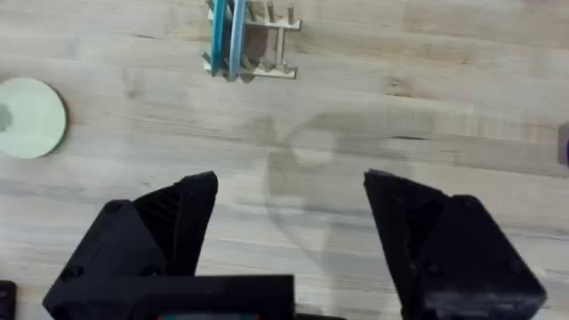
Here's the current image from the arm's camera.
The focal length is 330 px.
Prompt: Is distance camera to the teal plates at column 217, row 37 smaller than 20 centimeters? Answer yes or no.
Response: no

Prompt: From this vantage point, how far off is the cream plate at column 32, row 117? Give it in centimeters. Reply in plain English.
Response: The cream plate at column 32, row 117 lies at roughly 47.0 centimeters from the camera.

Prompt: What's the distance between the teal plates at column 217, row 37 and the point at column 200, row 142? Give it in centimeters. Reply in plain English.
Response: The distance from the teal plates at column 217, row 37 to the point at column 200, row 142 is 16.3 centimeters.

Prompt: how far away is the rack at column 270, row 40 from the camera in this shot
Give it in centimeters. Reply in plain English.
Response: The rack at column 270, row 40 has a depth from the camera of 46.3 centimeters.

